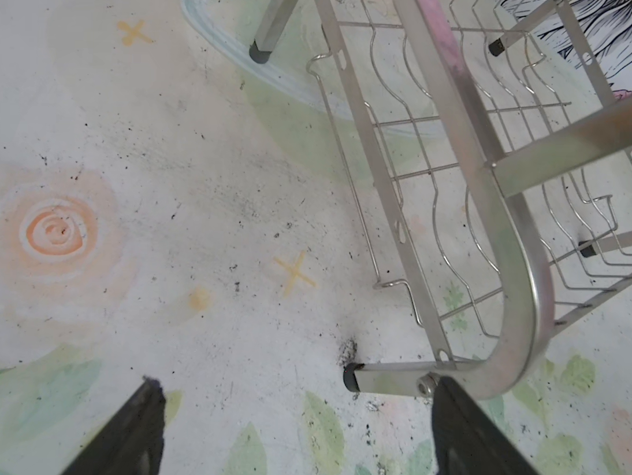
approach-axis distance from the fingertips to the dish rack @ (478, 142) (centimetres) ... 6.4
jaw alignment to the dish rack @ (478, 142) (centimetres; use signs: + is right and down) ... (6.1, -3.9)
